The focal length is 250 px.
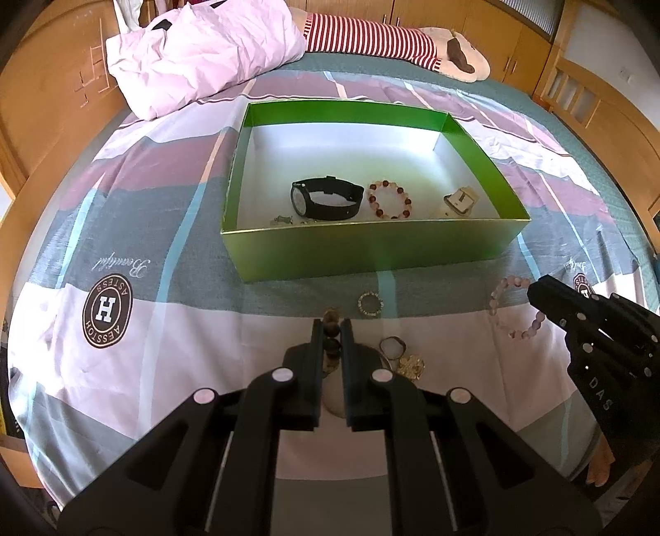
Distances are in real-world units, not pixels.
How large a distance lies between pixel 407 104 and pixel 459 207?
372 millimetres

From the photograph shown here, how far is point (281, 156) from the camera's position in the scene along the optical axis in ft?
0.98

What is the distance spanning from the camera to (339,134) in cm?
30.3

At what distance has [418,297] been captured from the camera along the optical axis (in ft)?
0.70

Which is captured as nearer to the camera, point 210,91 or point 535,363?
point 535,363

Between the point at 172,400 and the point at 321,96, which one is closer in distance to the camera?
the point at 172,400

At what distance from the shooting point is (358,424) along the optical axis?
67 mm

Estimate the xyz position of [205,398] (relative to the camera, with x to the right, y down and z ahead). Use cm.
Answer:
(-4.0, 4.4, 6.5)

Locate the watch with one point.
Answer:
(325,200)

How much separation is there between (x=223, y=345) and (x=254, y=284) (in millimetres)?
58

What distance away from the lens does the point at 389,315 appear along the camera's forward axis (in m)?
0.20

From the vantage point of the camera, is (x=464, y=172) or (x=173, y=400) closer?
(x=173, y=400)

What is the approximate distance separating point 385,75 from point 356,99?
0.26 m

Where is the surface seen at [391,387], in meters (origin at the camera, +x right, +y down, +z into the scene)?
(0.020, 0.041, 0.074)

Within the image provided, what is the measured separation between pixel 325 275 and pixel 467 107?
61.4cm

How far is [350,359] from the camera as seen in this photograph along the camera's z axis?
0.09 m

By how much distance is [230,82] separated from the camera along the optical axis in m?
0.42

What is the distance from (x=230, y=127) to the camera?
12.88 inches
